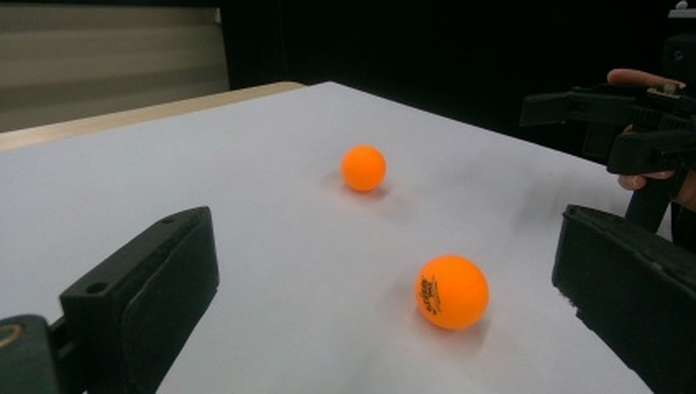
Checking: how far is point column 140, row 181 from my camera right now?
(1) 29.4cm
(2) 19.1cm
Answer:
1
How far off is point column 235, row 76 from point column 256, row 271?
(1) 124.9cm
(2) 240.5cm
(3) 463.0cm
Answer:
1
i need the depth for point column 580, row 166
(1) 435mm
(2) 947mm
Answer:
1
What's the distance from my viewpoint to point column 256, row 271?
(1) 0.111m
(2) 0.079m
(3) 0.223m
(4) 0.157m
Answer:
3
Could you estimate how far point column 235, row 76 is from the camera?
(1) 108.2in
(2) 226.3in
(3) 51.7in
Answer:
3
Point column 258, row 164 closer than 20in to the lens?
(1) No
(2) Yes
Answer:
2
